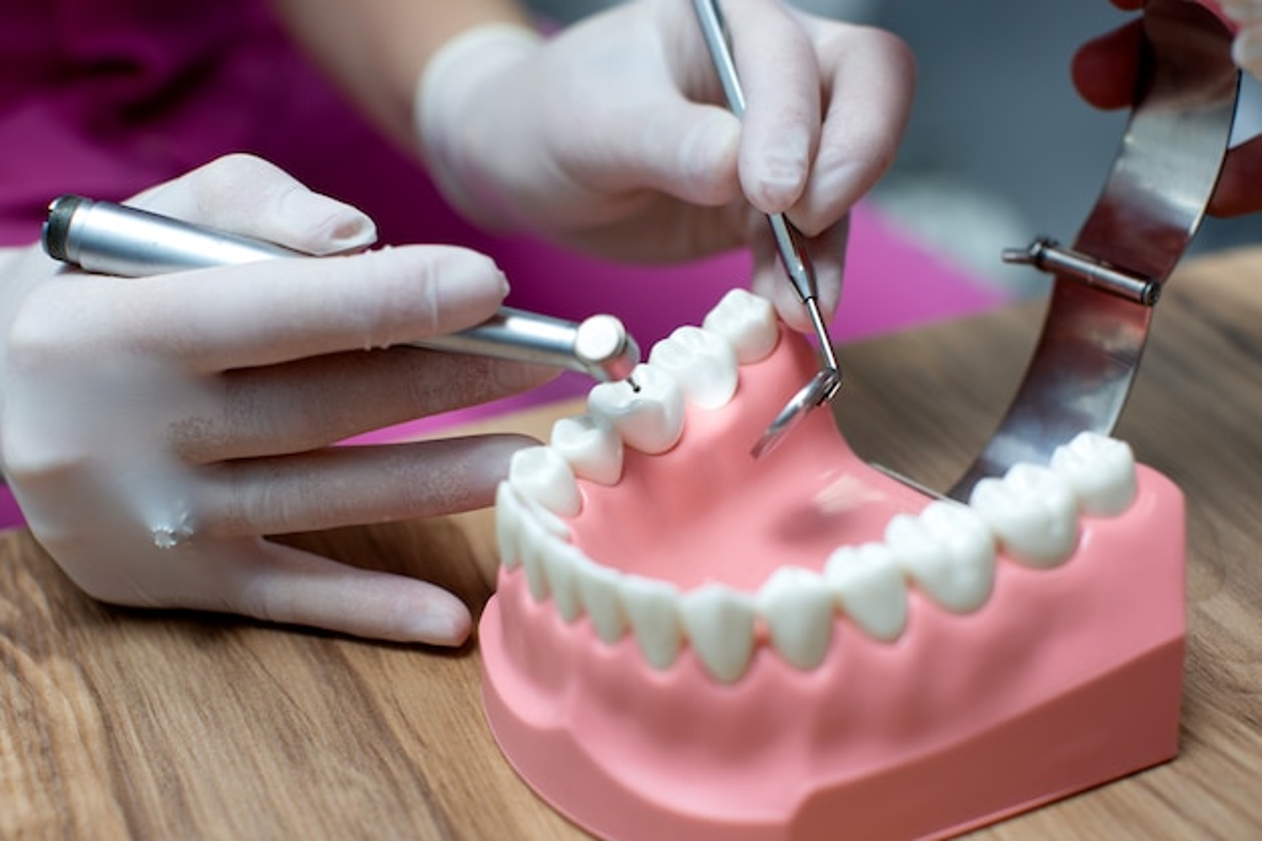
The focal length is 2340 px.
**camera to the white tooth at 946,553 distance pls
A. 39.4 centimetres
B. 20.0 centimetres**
A

